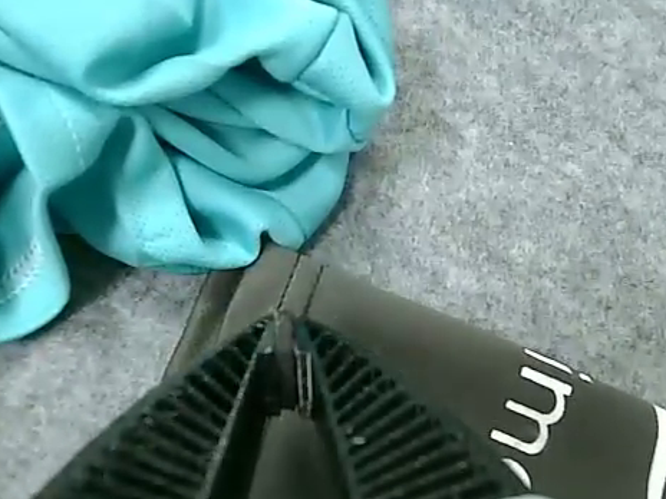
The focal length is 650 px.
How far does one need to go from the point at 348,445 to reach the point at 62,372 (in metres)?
0.097

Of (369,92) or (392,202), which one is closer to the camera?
(369,92)

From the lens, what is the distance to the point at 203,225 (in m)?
0.157

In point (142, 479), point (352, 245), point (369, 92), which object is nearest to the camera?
point (142, 479)

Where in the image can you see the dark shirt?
(524, 463)

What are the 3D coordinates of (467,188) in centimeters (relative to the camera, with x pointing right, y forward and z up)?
(3.9, 18.8, 1.8)

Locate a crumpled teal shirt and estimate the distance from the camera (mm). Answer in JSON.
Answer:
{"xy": [124, 76], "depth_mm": 134}

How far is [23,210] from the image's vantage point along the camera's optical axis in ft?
0.500

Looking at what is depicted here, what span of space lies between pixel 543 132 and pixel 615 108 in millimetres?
26

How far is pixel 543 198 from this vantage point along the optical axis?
190 mm

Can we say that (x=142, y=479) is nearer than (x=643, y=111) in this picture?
Yes

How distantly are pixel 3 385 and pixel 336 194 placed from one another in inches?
3.76

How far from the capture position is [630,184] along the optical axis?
19.5cm

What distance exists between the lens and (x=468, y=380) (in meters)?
0.147

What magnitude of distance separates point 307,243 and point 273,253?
23 millimetres

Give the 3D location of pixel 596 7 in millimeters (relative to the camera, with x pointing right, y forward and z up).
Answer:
(86, 212, 79)

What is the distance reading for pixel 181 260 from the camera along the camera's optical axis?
0.152m

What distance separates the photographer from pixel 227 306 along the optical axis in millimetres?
161

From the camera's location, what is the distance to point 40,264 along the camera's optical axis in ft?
0.506
